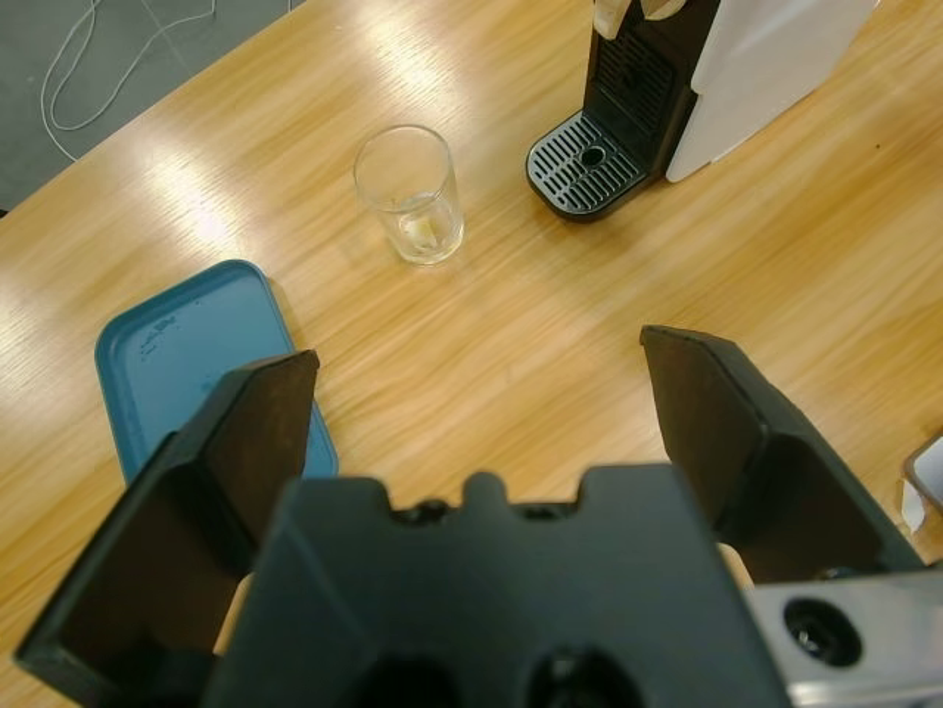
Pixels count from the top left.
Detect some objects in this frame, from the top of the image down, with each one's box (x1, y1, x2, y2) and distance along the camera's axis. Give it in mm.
- black white coffee machine: [526, 0, 875, 221], 277 mm
- clear drinking glass: [354, 125, 464, 264], 363 mm
- blue plastic tray: [94, 260, 337, 481], 390 mm

